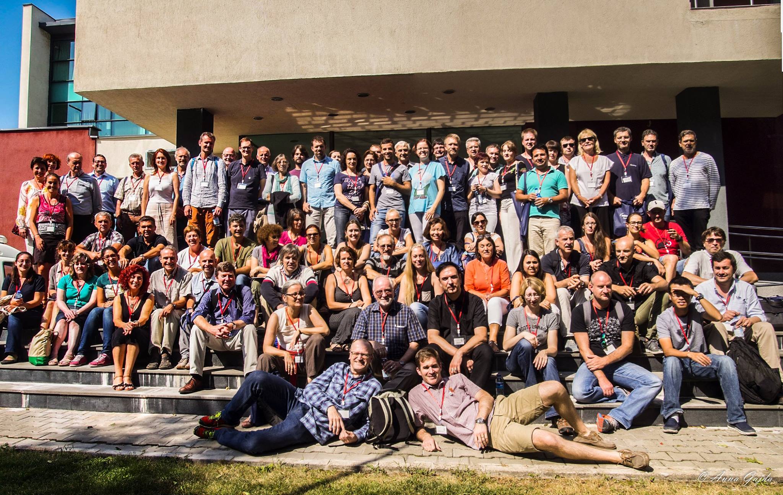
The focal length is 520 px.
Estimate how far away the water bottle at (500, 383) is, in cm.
524.6
